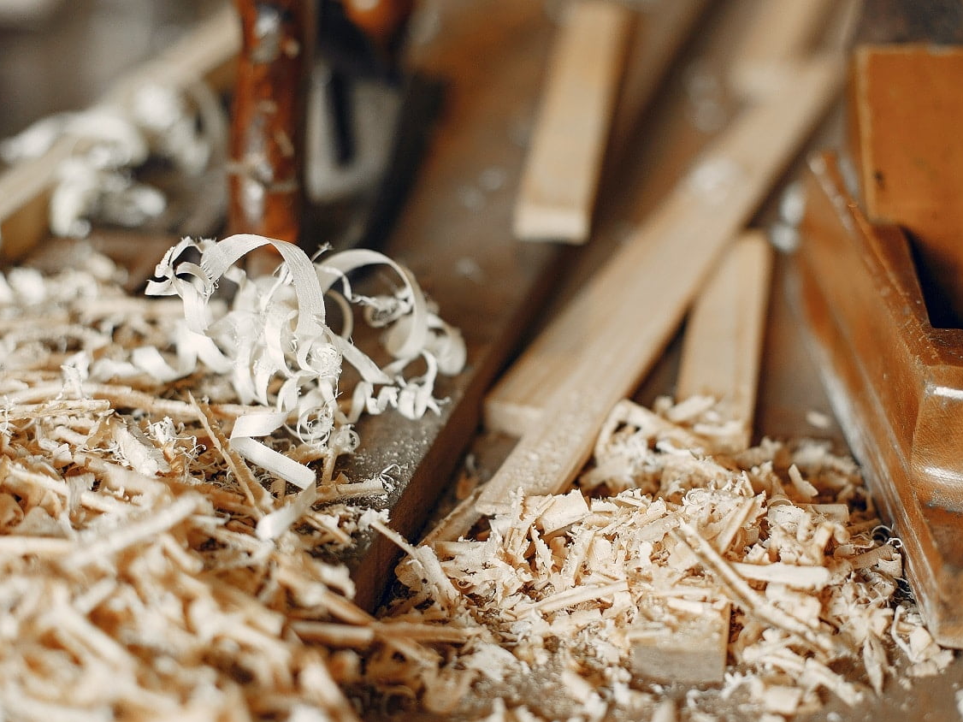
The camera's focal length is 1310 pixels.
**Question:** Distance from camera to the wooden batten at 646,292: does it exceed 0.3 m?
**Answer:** yes

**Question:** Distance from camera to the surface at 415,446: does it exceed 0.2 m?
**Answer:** yes

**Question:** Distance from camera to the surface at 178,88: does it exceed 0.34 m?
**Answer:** yes

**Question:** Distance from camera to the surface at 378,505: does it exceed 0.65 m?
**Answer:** no

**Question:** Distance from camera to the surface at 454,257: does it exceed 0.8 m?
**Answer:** no

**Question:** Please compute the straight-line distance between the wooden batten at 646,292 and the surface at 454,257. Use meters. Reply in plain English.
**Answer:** Taking depth into account, the wooden batten at 646,292 and the surface at 454,257 are 0.074 m apart.

